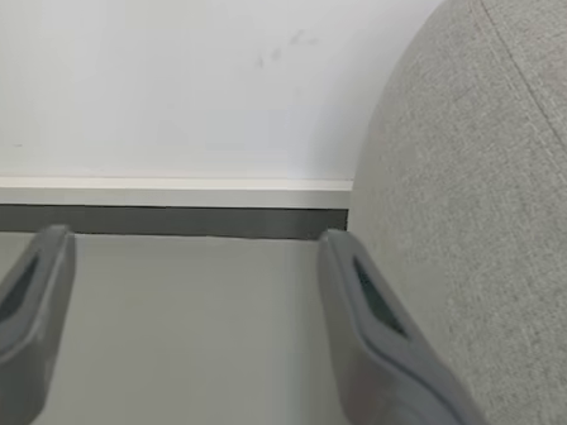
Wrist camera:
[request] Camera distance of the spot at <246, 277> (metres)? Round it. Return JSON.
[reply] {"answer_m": 0.59}
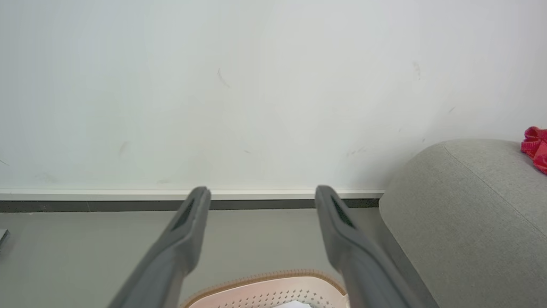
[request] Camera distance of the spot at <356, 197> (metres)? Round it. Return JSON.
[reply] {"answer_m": 0.81}
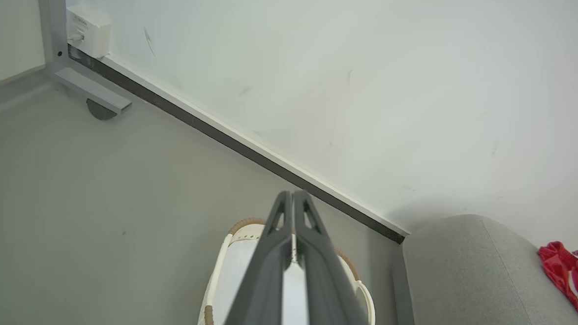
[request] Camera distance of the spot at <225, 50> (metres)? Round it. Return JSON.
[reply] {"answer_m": 0.60}
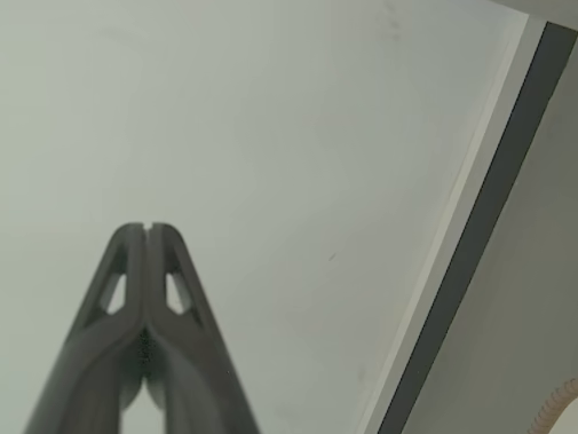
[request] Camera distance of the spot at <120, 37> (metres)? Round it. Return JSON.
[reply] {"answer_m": 0.52}
